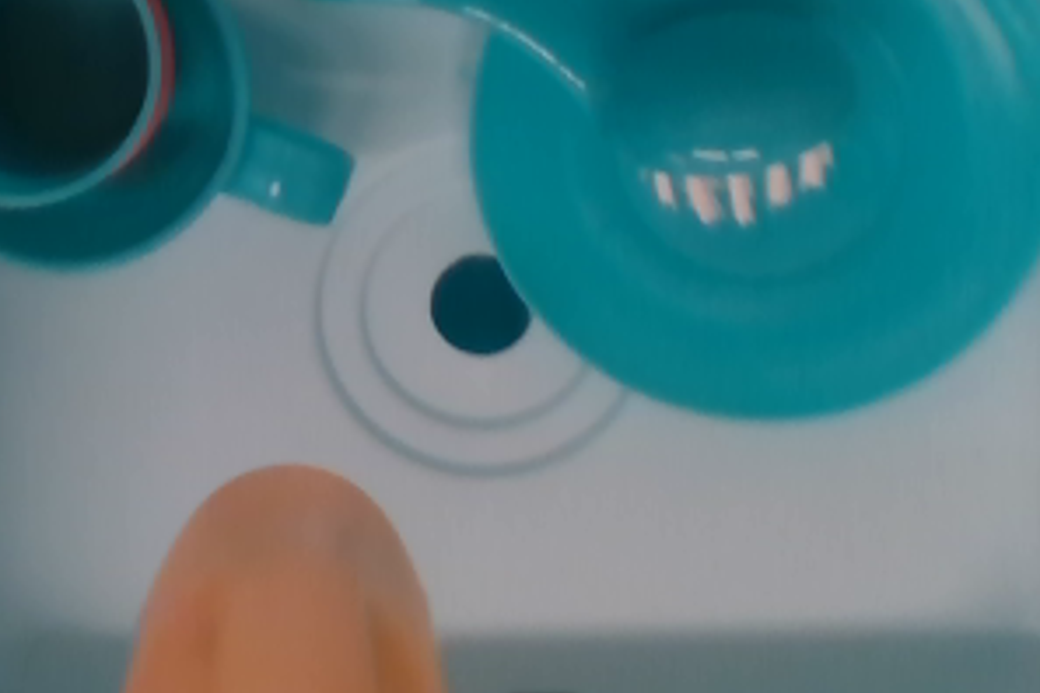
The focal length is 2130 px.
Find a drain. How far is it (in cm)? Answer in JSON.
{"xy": [442, 358], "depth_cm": 38.0}
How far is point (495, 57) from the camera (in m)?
0.362
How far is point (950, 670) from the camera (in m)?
0.373
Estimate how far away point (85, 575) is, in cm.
38.4
